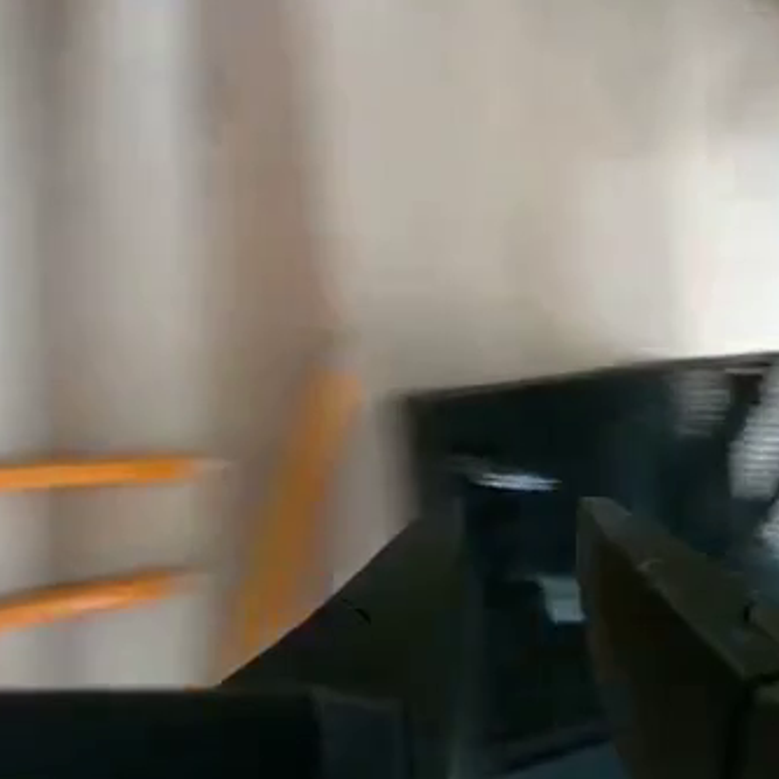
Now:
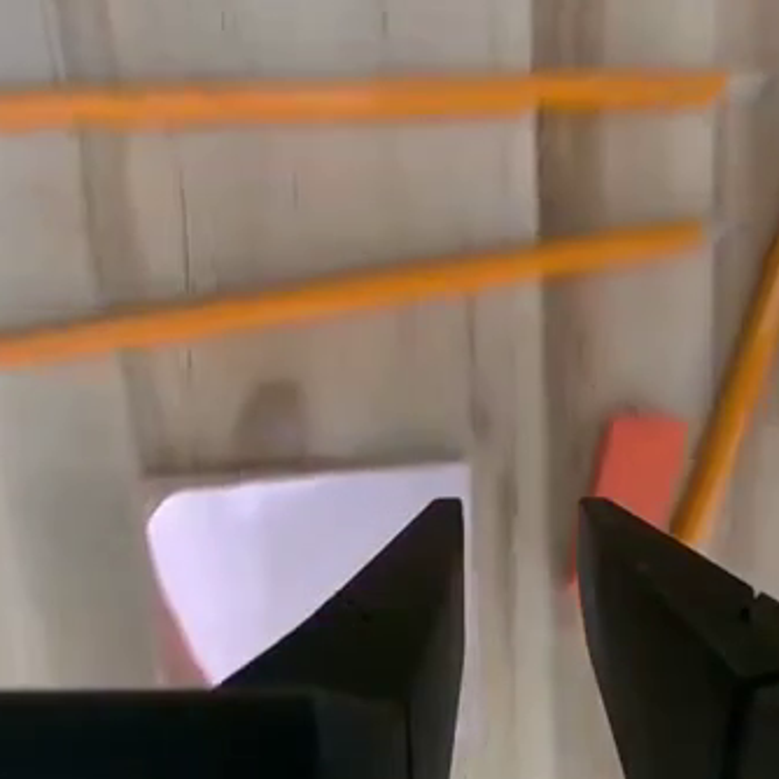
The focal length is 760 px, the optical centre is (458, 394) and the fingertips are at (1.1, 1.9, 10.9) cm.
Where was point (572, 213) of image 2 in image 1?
[69, 566]
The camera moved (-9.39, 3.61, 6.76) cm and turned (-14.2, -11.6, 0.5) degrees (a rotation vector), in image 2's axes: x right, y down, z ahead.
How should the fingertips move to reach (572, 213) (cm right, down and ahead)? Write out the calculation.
In image 1: (69, 566)
Lens distortion: small
Without the rotation = (69, 566) rotated by (14.2, 11.6, -0.5) degrees = (255, 371)
Disparity in x = 255 - 572 = -317 px
Pixels from centre = 255 - 458 = -203 px
Depth = (focal length × move right - pixels from centre × move ahead) / disparity = (760 × (-9.39) - (-203) × 6.76) / (-317) = (-7136.4 - (-1372.28)) / (-317) = -5764.12 / (-317) = 18.2 cm
Right of the camera = (x - centre x) × depth / focal length = (572 - 458) × 18.2 / 760 = 2.7 cm
Down from the camera = (y - centre y) × depth / focal length = (213 - 394) × 18.2 / 760 = -4.3 cm
Offset = (right, down, depth) - fingertips = (2.7, -4.3, 18.2) - (1.1, 1.9, 10.9) = (1.6, -6.2, 7.3) cm
Between the fingers? no
